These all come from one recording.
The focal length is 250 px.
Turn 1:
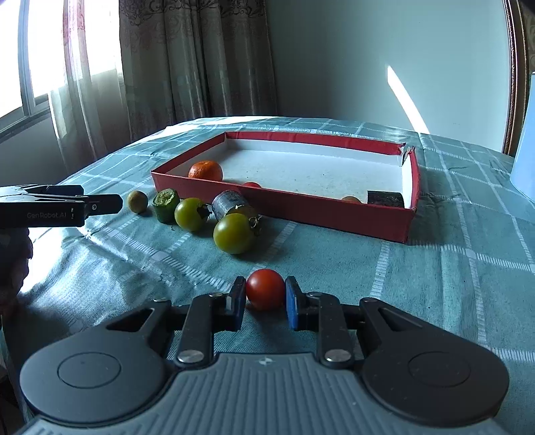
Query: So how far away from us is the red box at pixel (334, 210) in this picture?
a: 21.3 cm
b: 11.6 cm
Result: a
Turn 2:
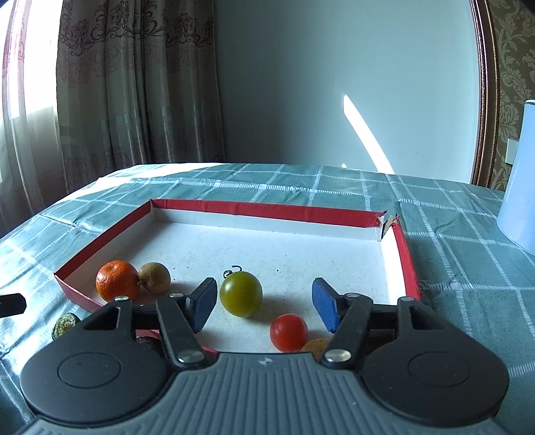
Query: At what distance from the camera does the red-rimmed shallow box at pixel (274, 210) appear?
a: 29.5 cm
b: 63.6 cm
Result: a
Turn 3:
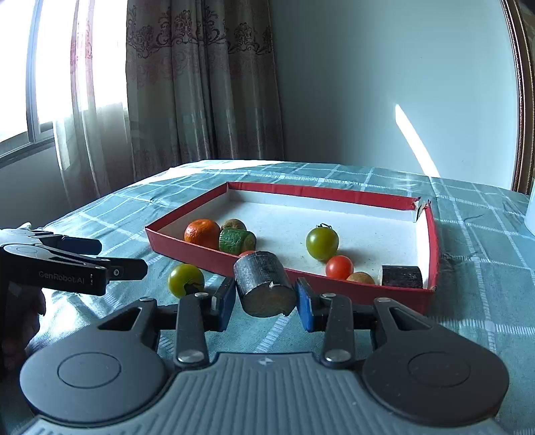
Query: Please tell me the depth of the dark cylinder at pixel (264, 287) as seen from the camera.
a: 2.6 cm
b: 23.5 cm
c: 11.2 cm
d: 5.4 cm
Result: c
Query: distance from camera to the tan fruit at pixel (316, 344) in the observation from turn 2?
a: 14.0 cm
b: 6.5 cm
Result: a
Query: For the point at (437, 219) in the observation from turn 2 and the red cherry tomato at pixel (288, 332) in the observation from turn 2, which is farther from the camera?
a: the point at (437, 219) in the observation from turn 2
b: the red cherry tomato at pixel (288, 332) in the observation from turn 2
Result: a
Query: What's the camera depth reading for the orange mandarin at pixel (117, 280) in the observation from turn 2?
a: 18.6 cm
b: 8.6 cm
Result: a
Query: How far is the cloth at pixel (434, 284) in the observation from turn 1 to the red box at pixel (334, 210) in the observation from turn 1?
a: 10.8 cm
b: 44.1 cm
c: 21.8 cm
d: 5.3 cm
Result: a
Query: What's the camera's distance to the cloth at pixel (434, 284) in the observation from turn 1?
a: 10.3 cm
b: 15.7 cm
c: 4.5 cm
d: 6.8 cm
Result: b
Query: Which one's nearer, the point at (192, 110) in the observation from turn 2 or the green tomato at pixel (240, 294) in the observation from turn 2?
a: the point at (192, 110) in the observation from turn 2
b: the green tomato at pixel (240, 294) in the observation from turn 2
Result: b
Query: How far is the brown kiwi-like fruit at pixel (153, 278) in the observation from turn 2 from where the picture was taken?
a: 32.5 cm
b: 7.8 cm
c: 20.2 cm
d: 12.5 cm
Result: c
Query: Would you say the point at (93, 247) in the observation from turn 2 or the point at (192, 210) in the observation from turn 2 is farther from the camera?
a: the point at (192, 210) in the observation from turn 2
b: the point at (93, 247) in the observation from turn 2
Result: a
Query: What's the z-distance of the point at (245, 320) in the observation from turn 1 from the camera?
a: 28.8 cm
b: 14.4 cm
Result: b
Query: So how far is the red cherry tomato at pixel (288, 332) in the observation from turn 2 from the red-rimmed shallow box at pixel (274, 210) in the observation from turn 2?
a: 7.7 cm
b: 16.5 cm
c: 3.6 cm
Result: b
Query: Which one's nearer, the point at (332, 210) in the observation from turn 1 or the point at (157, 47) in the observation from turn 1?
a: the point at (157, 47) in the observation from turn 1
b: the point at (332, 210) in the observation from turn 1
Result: b
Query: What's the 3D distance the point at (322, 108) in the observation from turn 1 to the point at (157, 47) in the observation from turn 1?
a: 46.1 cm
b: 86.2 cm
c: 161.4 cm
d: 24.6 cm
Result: b
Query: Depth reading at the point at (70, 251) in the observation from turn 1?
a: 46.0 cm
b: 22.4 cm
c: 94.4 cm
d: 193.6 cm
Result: b
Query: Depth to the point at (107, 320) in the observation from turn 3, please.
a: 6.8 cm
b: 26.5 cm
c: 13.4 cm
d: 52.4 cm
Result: a
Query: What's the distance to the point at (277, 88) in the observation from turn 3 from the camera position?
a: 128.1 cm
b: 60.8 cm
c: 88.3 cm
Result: a
